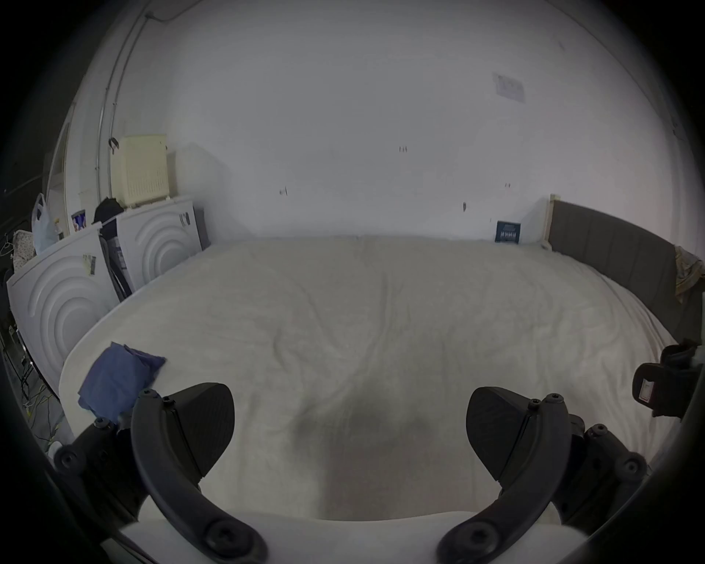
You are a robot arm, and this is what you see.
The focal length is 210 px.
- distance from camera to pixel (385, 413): 22.7 centimeters
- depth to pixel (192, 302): 46.7 centimeters
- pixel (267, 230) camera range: 115.3 centimeters
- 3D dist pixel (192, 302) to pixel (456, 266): 81.1 centimeters
